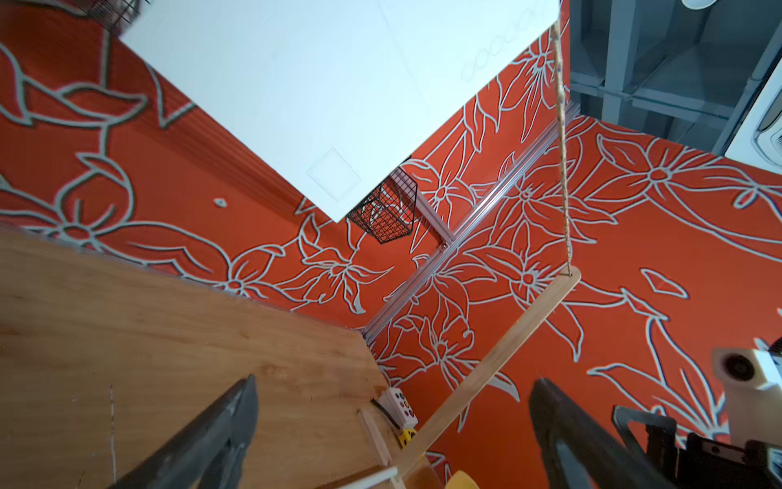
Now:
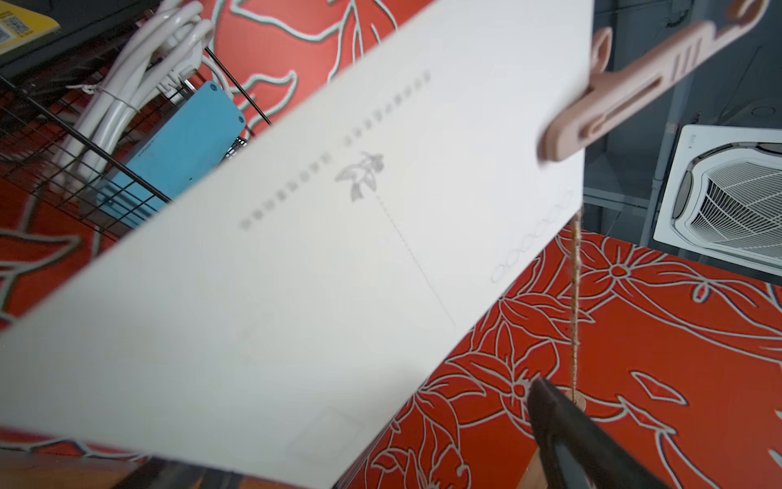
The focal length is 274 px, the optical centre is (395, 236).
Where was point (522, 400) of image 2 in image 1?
[529, 286]
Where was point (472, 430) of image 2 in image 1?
[480, 306]
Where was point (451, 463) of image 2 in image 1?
[459, 328]
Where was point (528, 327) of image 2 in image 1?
[548, 226]
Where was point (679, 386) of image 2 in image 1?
[685, 283]
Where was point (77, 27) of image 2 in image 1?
out of view
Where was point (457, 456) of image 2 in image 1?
[464, 324]
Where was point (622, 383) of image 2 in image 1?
[629, 278]
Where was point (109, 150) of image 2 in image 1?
out of view
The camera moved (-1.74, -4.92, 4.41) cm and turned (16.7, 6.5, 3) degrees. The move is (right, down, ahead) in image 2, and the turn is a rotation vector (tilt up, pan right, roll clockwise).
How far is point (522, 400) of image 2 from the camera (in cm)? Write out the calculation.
In image 1: (529, 286)
Lens distortion: small, but non-square pixels can throw off triangulation
Estimated depth ≈ 65.3 cm
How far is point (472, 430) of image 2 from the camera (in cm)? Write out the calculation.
In image 1: (480, 306)
Lens distortion: small, but non-square pixels can throw off triangulation
Estimated depth ≈ 66.6 cm
